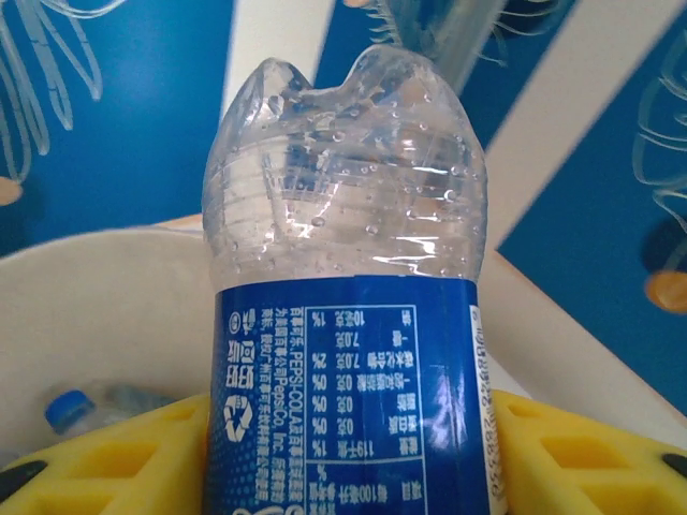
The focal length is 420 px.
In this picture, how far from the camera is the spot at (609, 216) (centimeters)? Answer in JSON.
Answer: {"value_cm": 60.0}
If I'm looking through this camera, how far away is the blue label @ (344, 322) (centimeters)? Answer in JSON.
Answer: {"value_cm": 6.6}
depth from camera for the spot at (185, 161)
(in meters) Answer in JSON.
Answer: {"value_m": 0.507}
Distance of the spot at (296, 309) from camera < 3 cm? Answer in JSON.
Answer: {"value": false}
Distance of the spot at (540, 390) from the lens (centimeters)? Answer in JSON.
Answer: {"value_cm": 75.6}
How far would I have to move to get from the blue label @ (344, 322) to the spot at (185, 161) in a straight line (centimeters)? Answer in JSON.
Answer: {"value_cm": 49.8}
